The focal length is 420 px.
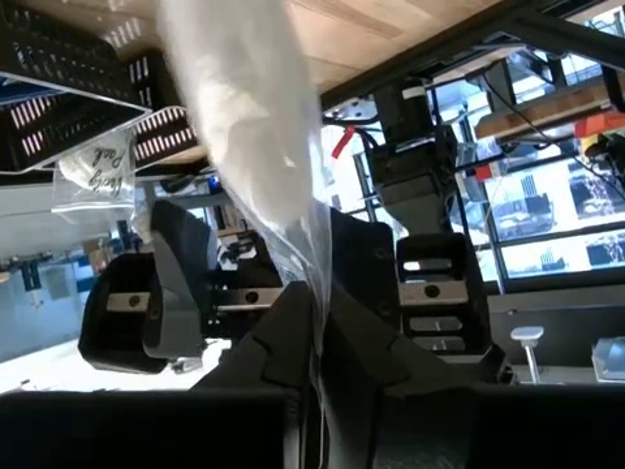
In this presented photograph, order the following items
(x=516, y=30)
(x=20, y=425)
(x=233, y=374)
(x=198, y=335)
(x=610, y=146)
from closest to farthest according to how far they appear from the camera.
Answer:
(x=20, y=425) < (x=233, y=374) < (x=198, y=335) < (x=516, y=30) < (x=610, y=146)

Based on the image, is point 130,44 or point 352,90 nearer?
point 130,44

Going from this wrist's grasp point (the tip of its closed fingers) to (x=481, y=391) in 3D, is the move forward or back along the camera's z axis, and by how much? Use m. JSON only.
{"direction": "back", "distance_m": 0.073}

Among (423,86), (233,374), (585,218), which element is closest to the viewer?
(233,374)

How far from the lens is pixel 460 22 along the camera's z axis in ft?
1.368

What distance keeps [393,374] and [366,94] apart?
1.532 feet

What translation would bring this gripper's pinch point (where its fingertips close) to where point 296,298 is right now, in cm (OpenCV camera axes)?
(-0.5, -0.4, -1.6)

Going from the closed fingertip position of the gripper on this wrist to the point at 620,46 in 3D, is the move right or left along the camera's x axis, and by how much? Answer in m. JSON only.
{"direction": "right", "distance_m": 0.243}

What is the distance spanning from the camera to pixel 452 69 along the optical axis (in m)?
0.503

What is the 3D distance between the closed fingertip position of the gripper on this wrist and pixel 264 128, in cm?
4.6

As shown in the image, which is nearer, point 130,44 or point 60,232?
point 130,44

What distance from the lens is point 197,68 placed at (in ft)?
0.312

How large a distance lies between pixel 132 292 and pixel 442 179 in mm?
343

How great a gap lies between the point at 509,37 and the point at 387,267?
0.328 m

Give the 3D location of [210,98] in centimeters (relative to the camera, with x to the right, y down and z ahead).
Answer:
(-2.4, -3.1, 9.6)

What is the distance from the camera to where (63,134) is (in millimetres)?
315

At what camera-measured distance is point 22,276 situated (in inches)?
135.03

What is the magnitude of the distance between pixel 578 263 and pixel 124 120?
414.1 centimetres

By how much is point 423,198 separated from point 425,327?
0.277 meters

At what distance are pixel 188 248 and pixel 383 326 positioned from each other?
4.20 inches

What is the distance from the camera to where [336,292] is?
0.097 metres

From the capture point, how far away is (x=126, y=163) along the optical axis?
0.405m

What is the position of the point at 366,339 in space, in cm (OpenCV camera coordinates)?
(0.9, 1.8, 7.4)

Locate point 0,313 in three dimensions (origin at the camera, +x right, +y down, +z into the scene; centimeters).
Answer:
(-256.6, 65.0, 328.5)

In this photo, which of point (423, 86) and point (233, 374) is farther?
point (423, 86)

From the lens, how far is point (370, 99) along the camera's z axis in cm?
50.2

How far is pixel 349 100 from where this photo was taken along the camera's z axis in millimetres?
502
